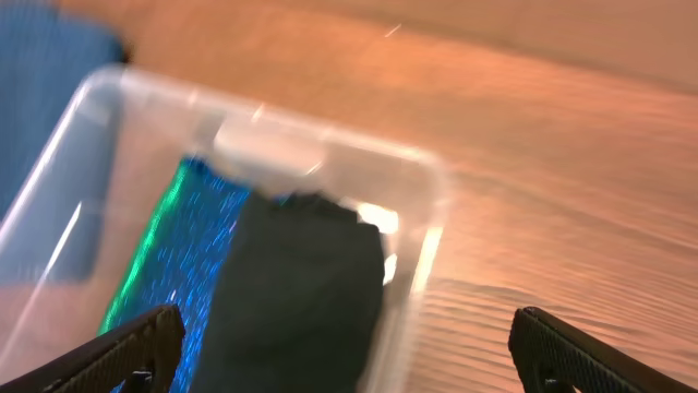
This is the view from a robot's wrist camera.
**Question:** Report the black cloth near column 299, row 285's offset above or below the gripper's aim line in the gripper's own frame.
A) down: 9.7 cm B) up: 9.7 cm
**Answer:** A) down: 9.7 cm

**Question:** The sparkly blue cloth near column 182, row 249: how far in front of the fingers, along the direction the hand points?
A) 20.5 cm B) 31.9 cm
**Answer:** A) 20.5 cm

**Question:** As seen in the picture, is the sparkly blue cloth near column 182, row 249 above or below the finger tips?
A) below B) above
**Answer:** B) above

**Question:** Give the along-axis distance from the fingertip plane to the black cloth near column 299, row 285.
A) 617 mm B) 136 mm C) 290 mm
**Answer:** B) 136 mm

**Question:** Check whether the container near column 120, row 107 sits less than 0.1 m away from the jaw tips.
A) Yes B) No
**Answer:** B) No

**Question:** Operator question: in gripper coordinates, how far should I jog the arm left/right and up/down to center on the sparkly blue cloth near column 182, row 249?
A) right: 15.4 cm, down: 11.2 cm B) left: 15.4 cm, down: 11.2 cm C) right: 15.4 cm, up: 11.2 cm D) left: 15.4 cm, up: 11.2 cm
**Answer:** B) left: 15.4 cm, down: 11.2 cm

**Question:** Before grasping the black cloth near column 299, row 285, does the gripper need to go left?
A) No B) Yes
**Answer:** B) Yes

